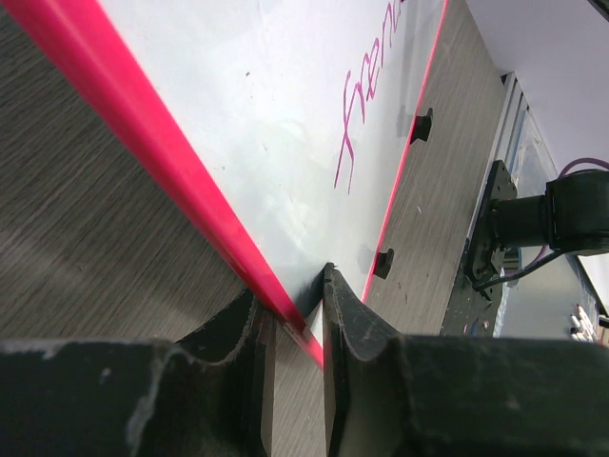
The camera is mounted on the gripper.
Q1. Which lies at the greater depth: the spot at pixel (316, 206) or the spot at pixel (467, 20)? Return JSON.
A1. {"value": "spot at pixel (467, 20)"}

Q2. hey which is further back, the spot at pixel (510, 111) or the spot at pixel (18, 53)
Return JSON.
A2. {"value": "spot at pixel (510, 111)"}

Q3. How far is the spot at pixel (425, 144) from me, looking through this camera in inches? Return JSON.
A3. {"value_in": 15.7}

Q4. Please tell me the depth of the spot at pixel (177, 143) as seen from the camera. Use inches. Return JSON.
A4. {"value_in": 2.4}

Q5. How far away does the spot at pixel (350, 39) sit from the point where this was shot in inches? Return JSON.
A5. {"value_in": 5.2}

